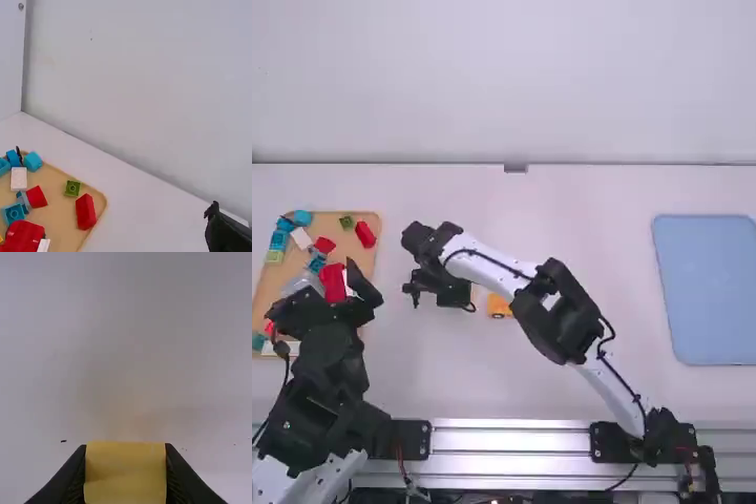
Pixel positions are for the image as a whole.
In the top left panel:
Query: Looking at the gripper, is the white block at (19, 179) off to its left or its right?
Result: Easy: left.
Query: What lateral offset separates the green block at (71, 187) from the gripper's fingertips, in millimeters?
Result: Around 49 millimeters left.
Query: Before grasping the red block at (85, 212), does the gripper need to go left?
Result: yes
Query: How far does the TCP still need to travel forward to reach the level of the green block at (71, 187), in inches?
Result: 13.1 inches along the approach axis.
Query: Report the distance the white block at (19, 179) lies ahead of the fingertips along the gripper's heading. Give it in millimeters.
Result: That'd be 333 millimeters.
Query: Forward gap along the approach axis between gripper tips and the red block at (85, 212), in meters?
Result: It's 0.262 meters.
